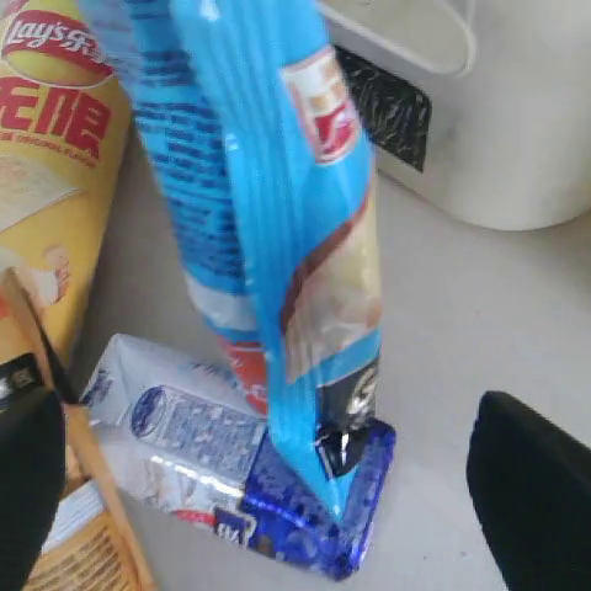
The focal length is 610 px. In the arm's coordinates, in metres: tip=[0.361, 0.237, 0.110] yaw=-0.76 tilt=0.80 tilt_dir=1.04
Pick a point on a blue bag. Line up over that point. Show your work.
Blue bag: at (253, 161)
Where the gripper would land: (307, 460)
Error right in the picture ≈ 0.003 m
Error up in the picture ≈ 0.044 m
Picture right, in the arm's axes = (cos(yaw), sin(yaw)) = (cos(-0.76), sin(-0.76)) = (0.725, -0.689)
Picture up, in the arm's axes = (-sin(yaw), cos(yaw)) = (0.689, 0.725)
Move = error right × picture right + error up × picture up = 0.003 × (0.725, -0.689) + 0.044 × (0.689, 0.725) = (0.032, 0.030) m
Target = tip + move = (0.361, 0.237) + (0.032, 0.030) = (0.393, 0.267) m
Length of the move = √(0.032² + 0.030²) = 0.044 m
Lined up before the move (within 0.02 m)? 0.044 ≥ 0.02, so no
